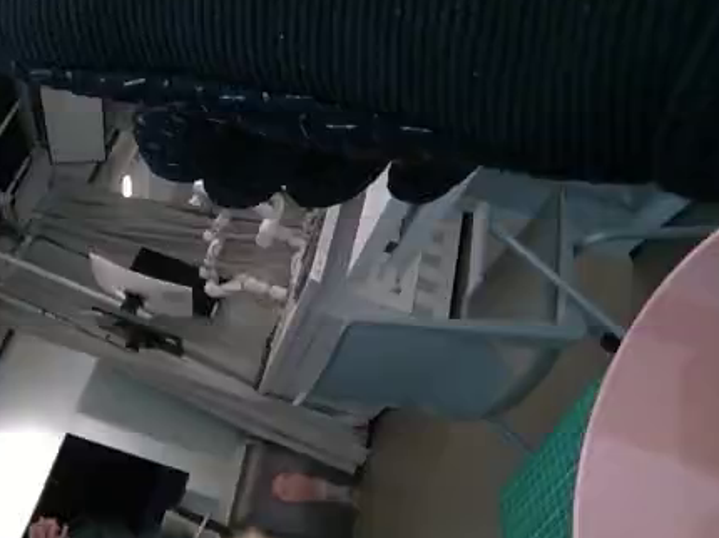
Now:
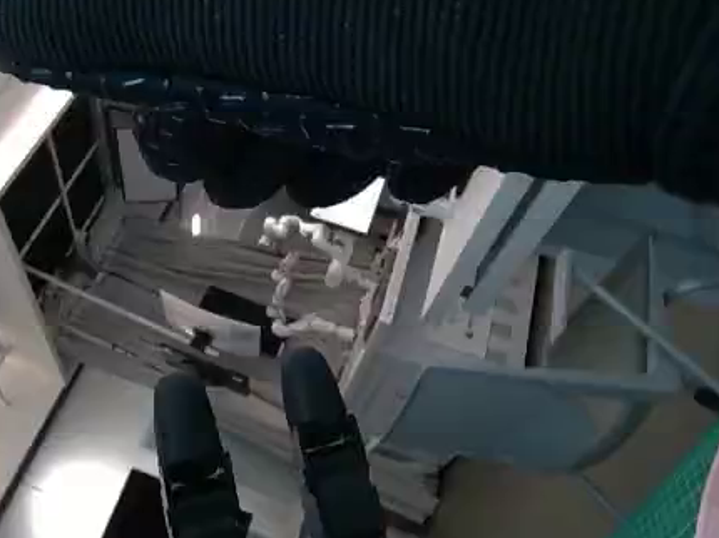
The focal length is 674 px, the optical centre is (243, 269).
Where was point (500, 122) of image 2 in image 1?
on the gripper
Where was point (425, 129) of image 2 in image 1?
on the gripper
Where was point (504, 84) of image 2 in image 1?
on the gripper
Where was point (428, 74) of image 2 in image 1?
on the gripper
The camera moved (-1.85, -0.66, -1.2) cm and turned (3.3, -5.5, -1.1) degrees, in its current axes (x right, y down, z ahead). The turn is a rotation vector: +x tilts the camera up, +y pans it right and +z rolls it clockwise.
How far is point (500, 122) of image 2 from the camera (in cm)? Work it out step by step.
Match in image 1: it moves with the camera, so can't triangulate
Depth by eye ≈ 6.8 cm
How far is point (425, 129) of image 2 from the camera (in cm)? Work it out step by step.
Match in image 1: it moves with the camera, so can't triangulate
Depth by eye ≈ 7.2 cm
